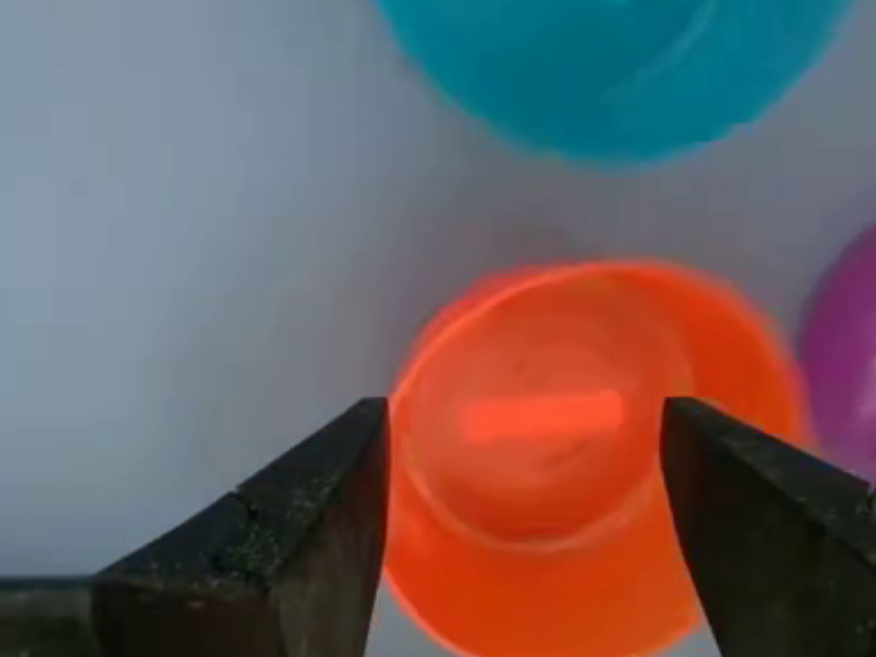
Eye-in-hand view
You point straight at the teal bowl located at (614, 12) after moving 3 centimeters to the right and 6 centimeters up.
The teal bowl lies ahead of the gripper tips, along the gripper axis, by 13 centimeters.
